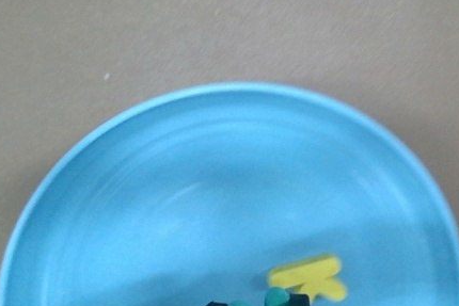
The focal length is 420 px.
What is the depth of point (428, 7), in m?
0.198
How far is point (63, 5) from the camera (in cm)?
17.8
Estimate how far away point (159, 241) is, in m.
0.185
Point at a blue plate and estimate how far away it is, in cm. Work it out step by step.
Location: (214, 184)
Endpoints: (18, 222), (458, 234)
Size in pixels = sqrt((458 - 18)^2 + (234 - 222)^2) = 440 px
Physical size: about 18.1 cm
Depth = focal length * physical size / size in pixels = 420 * 18.1 / 440 = 17.3 cm
